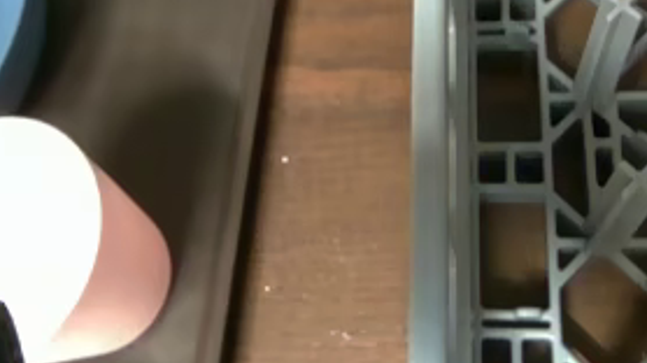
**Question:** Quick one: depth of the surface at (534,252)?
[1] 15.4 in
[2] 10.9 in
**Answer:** [2]

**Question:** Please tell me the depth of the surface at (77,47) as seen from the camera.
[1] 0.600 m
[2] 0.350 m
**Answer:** [2]

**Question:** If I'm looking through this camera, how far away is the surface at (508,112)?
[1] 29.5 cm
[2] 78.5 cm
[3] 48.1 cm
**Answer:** [1]

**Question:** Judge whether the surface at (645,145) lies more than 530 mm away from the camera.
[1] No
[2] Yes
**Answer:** [1]

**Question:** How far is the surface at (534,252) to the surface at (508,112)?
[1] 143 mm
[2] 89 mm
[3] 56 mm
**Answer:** [3]

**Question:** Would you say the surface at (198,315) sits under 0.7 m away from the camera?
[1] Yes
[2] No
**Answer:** [1]

